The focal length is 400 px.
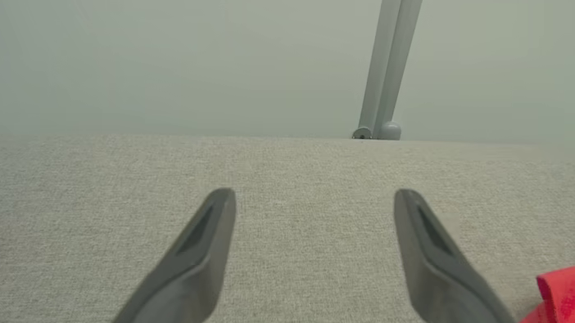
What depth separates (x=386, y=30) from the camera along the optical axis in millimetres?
654

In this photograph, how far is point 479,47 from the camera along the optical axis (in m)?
0.688

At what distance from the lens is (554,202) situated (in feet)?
1.075

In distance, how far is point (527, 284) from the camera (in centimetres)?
24.3

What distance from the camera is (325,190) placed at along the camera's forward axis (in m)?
0.316

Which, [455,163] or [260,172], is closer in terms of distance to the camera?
[260,172]

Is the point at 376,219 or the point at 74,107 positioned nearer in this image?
the point at 376,219

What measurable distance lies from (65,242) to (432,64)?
63.4 cm

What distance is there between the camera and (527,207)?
1.040ft

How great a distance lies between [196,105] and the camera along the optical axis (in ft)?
2.233

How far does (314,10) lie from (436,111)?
0.987 feet

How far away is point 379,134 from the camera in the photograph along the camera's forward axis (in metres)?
0.756

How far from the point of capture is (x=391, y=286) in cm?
23.4

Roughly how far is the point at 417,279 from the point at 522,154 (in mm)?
401

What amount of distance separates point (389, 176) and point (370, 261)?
115 mm

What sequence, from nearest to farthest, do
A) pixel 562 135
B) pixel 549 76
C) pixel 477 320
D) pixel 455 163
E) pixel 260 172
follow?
pixel 477 320
pixel 260 172
pixel 455 163
pixel 549 76
pixel 562 135

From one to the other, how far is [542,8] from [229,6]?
515 millimetres

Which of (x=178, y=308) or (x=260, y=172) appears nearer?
(x=178, y=308)

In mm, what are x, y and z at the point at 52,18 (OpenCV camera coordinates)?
(-337, -206, 590)

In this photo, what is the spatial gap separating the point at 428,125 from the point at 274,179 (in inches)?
20.61

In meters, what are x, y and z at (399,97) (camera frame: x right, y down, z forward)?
(0.204, -0.116, 0.727)

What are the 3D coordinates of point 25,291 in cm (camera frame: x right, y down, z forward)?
(-14.1, 7.1, 21.6)

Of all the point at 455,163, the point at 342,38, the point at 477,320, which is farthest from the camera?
the point at 342,38
